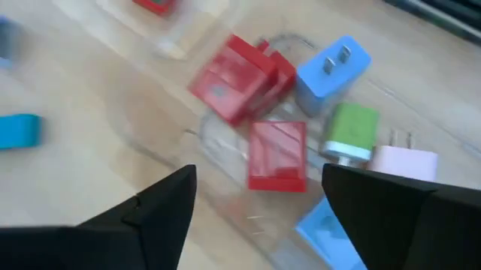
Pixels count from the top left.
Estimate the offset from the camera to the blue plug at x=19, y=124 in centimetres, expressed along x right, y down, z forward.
-23.3, -0.9, 25.5

